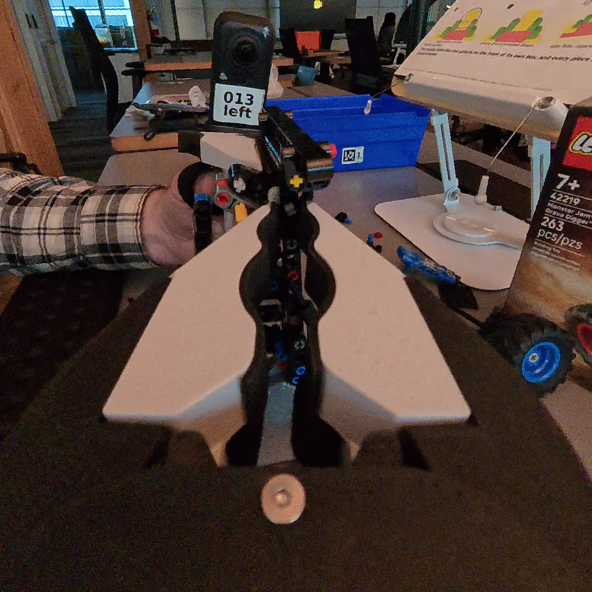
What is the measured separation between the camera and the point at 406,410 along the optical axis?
6.8cm

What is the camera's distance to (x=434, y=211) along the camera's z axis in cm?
52.2

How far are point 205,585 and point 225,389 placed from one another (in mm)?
28

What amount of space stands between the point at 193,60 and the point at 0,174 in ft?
6.218

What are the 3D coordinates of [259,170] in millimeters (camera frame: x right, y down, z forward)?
(-16, -56, 155)

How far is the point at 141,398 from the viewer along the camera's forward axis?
0.225 feet

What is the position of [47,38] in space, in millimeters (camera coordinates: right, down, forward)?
(-3174, -3301, 4230)

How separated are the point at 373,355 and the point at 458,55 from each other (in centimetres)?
46.1

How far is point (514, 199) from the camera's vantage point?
55.8 cm

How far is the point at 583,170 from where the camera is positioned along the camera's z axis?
0.733ft

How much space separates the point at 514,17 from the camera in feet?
1.172

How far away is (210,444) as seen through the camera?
77mm

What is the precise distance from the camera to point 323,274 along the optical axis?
10.0cm
